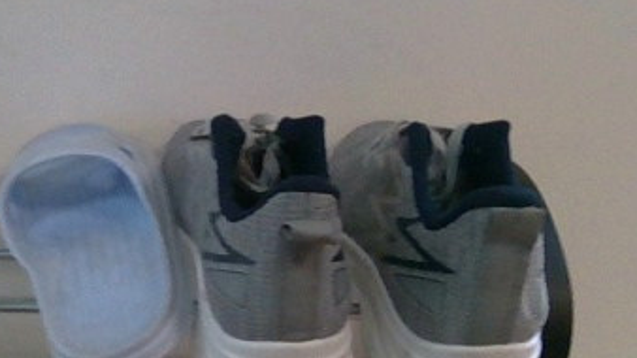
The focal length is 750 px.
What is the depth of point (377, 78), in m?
0.525
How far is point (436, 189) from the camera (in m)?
0.374
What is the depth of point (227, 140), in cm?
37.4
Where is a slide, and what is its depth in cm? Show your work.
Position in the image: (89, 272)
Opposite edges: (28, 279), (171, 219)
Apparent size = √((171 − 28)² + (279 − 219)²) = 155 px
True size ≈ 8.8 cm
Distance = focal length × true size / apparent size = 750 × 8.8 / 155 = 42.6 cm
